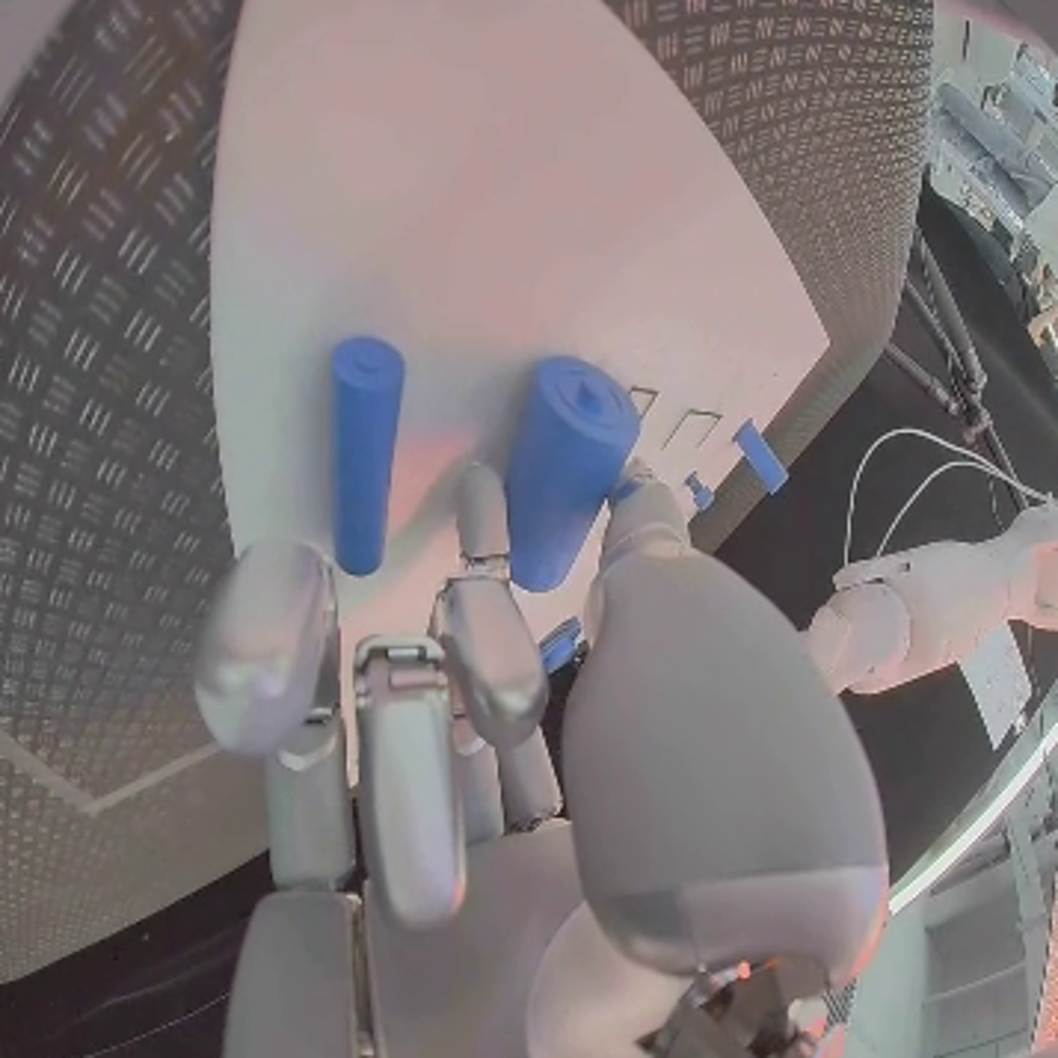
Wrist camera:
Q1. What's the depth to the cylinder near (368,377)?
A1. 0.064 meters

